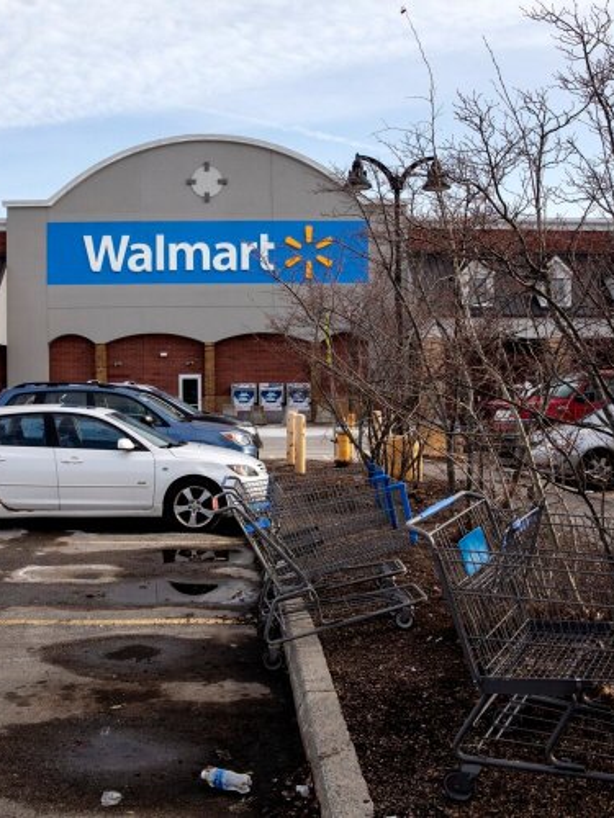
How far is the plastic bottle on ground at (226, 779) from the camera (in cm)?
469.5
